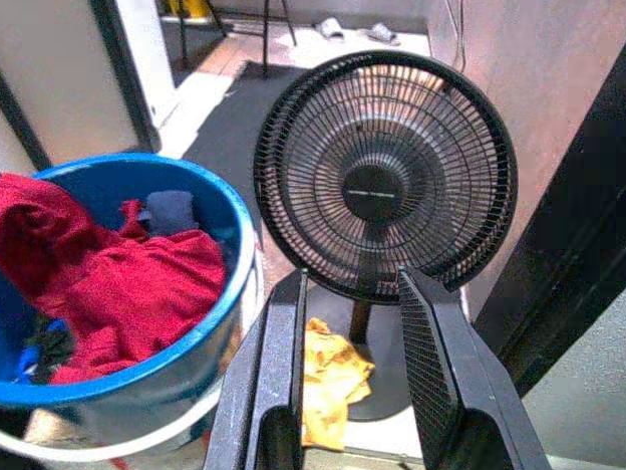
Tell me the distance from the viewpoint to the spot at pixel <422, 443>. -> approx. 3.7 inches
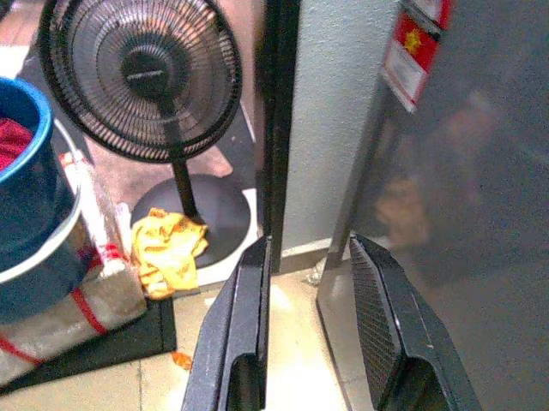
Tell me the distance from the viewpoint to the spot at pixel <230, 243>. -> approx. 36.1 inches
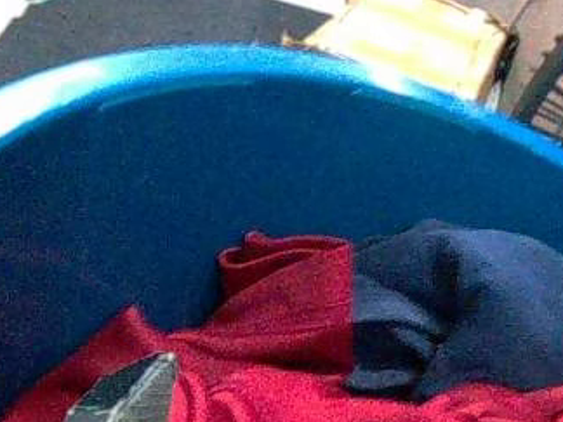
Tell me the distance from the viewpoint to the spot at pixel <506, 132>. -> approx. 9.9 inches
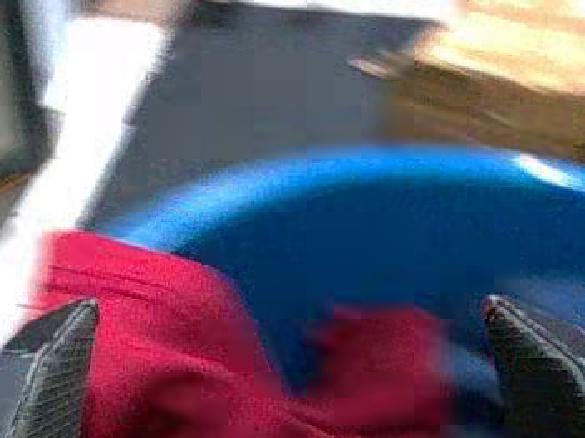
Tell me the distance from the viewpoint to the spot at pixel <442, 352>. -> approx. 9.6 inches
